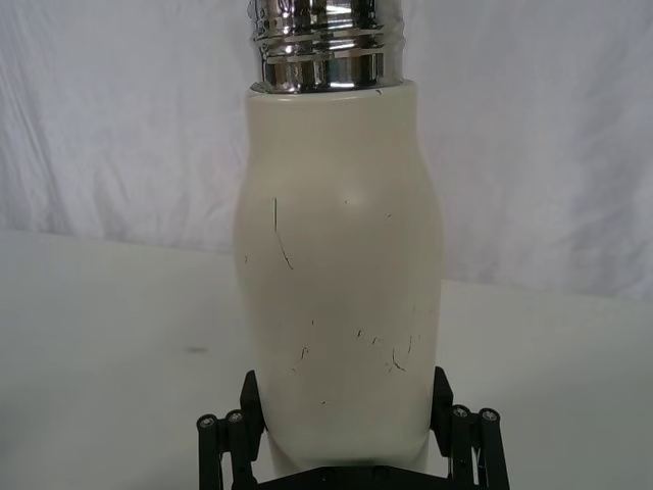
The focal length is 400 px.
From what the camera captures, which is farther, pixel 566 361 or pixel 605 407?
pixel 566 361

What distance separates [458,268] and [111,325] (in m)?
0.368

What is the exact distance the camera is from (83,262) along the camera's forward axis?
1.577ft

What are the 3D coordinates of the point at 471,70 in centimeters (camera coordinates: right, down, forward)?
(13.4, -17.1, 37.7)

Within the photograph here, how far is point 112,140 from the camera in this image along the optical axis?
0.534 metres

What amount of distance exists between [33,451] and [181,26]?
1.391ft

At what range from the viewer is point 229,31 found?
0.429 m

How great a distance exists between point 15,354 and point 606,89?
1.844 feet

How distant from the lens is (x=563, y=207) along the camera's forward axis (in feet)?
1.350

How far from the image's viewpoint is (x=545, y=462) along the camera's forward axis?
0.229 meters

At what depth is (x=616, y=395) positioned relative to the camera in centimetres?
27.1

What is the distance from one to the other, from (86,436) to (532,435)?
282 mm

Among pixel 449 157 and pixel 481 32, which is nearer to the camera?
pixel 481 32

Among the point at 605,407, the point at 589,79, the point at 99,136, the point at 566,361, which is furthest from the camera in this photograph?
the point at 99,136

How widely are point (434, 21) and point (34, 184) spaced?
610 mm

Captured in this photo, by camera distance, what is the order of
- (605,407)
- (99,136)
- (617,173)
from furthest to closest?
(99,136)
(617,173)
(605,407)

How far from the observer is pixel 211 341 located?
1.113ft

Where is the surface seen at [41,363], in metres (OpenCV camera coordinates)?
(-0.234, 0.091, 0.322)

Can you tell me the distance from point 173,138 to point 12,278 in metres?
0.245

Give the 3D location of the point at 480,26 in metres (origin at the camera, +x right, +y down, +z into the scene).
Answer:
(0.136, -0.204, 0.360)

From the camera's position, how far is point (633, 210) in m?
0.396

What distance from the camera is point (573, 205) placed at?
16.09 inches

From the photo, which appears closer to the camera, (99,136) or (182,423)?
(182,423)
